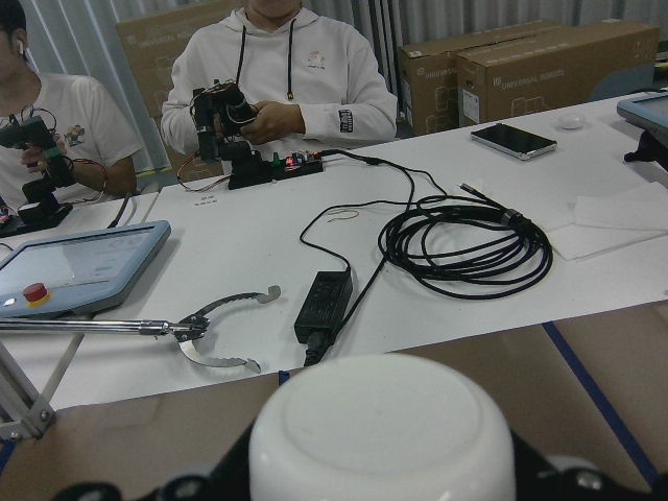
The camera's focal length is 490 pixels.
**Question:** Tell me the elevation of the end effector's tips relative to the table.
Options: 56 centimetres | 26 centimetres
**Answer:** 26 centimetres

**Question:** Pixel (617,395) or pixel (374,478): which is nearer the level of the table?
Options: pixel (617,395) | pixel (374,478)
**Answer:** pixel (617,395)

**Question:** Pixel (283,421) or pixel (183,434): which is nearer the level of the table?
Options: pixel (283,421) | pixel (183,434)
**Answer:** pixel (183,434)

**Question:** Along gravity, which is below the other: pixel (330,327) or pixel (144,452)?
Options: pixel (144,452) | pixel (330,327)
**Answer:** pixel (330,327)

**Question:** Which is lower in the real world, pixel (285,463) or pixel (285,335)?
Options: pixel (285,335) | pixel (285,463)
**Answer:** pixel (285,335)

